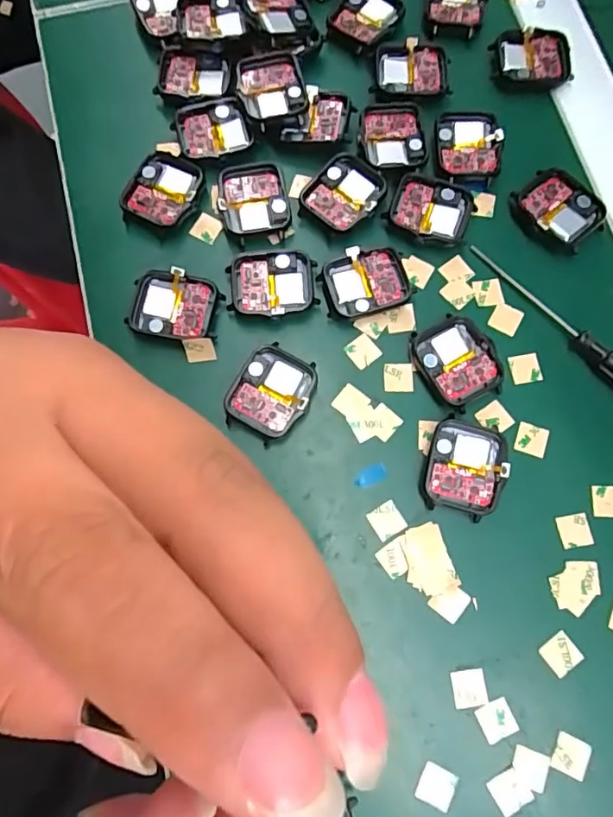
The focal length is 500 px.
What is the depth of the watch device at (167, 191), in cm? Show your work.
Opposite edges: (180, 156), (155, 227)
Physical size ~ 4.3 cm
Size in pixels = sqrt((180 - 155)**2 + (227 - 156)**2) = 75 px
Depth = focal length * physical size / size in pixels = 500 * 4.3 / 75 = 28.7 cm
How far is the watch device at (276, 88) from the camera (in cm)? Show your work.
Opposite edges: (236, 89), (305, 89)
Physical size ~ 4.0 cm
Size in pixels = 305 - 236 = 69 px
Depth = focal length * physical size / size in pixels = 500 * 4.0 / 69 = 29.0 cm
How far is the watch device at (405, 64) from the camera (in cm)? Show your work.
Opposite edges: (374, 68), (447, 68)
Physical size ~ 4.4 cm
Size in pixels = 447 - 374 = 73 px
Depth = focal length * physical size / size in pixels = 500 * 4.4 / 73 = 30.1 cm
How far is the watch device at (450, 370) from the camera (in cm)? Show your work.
Opposite edges: (417, 332), (462, 413)
Physical size ~ 4.9 cm
Size in pixels = sqrt((462 - 417)**2 + (413 - 332)**2) = 93 px
Depth = focal length * physical size / size in pixels = 500 * 4.9 / 93 = 26.3 cm
